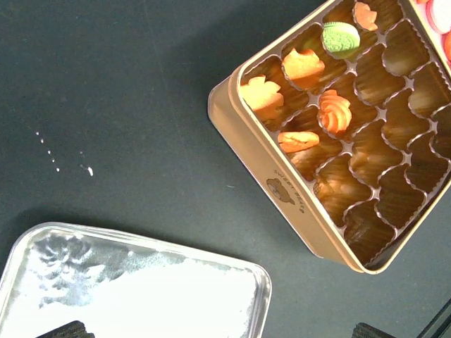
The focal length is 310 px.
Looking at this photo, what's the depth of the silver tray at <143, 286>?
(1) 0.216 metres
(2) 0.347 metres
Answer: (1) 0.216 metres
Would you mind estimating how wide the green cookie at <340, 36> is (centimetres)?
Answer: 2.1 centimetres
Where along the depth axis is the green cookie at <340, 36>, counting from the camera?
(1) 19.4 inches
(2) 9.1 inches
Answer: (2) 9.1 inches
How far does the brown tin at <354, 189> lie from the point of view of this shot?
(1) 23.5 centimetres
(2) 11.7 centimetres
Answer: (1) 23.5 centimetres
